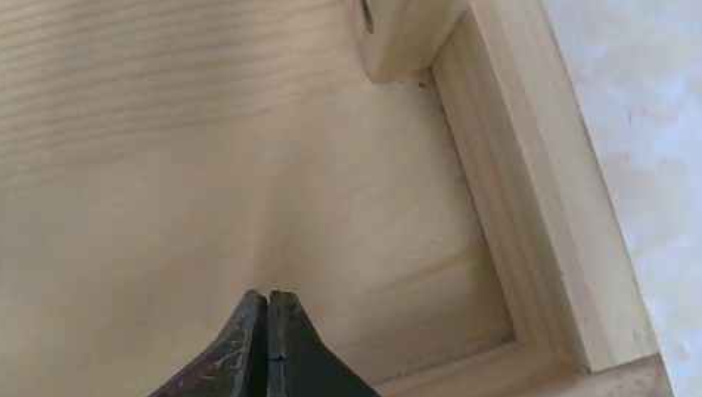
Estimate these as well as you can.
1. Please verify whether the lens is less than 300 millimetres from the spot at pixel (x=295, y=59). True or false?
true
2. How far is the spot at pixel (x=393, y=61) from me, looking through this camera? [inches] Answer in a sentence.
The distance between the lens and the spot at pixel (x=393, y=61) is 6.7 inches.
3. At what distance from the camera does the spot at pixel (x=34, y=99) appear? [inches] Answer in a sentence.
The camera is separated from the spot at pixel (x=34, y=99) by 7.0 inches.
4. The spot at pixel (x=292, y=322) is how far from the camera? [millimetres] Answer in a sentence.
Seen from the camera, the spot at pixel (x=292, y=322) lies at a depth of 117 millimetres.
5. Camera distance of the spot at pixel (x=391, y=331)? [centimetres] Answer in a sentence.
The distance between the lens and the spot at pixel (x=391, y=331) is 18.0 centimetres.
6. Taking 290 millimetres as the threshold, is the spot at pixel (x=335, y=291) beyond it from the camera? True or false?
false
